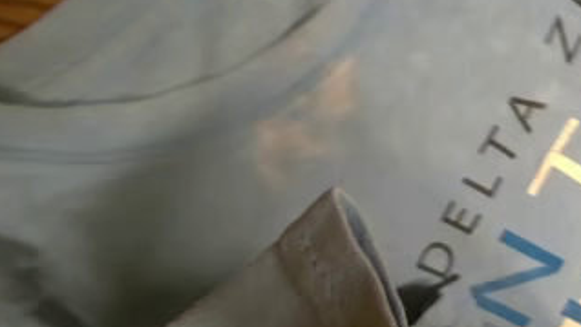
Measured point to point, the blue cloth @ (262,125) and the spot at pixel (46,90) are 6 cm apart.
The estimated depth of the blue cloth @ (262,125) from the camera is 20 cm.
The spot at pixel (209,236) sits 20 cm from the camera.
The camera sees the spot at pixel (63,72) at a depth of 19 cm.
